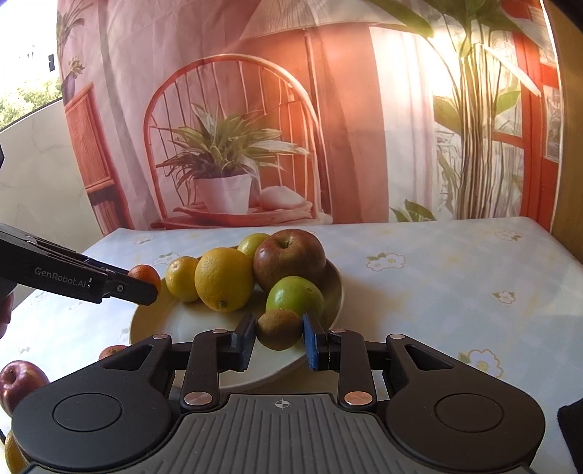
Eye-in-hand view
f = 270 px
**Question:** If the orange seen at (140, 270) were knocked directly away from the green fruit seen at (298, 295), would it slide toward the right or left edge of the picture?
Options: left | right
**Answer:** left

**Question:** The orange seen at (140, 270) gets reached by a sideways scan starting at the image centre if the scan goes which way, right or left?
Options: right | left
**Answer:** left

